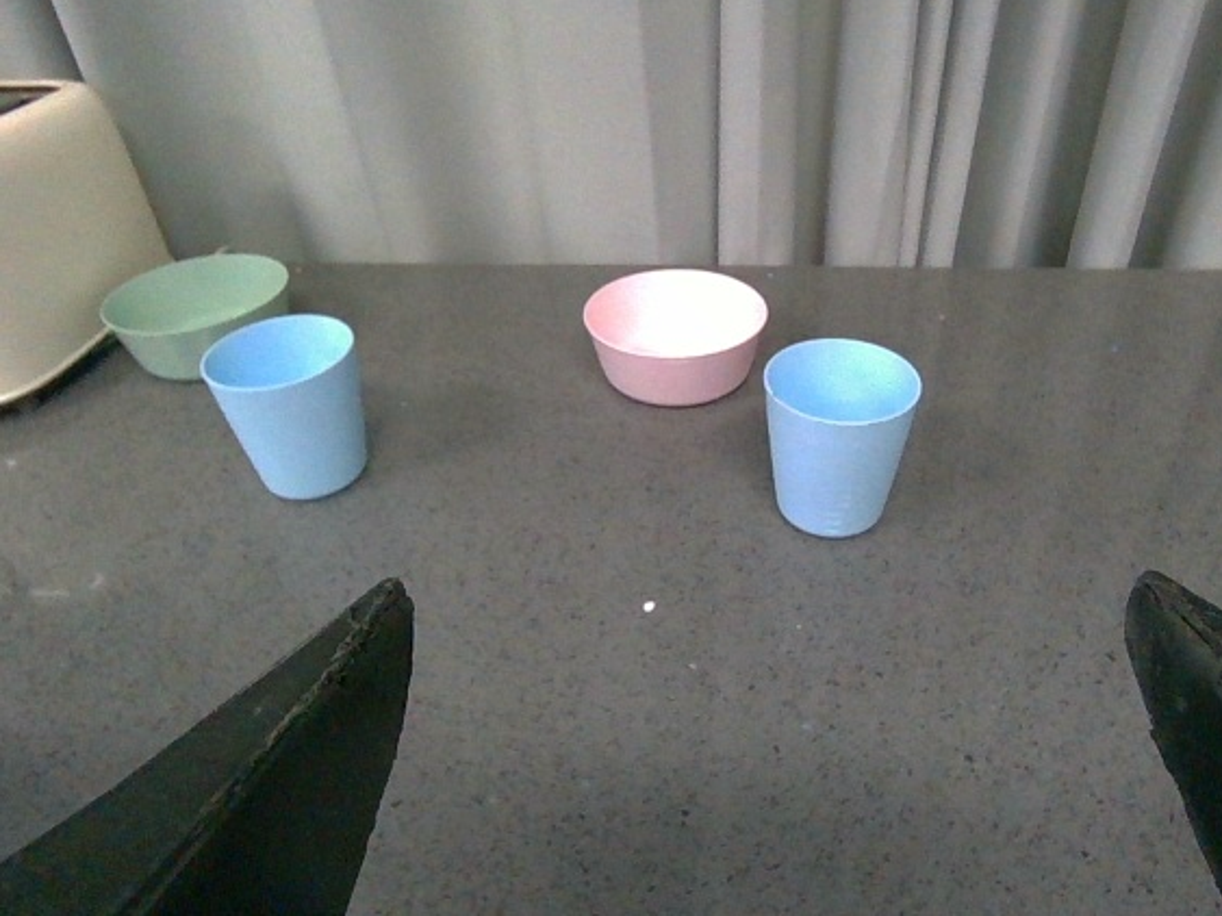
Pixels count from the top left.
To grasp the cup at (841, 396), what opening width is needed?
64 mm.
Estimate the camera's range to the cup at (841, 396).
464 mm.
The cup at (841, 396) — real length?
103 mm.
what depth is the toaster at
599 mm.
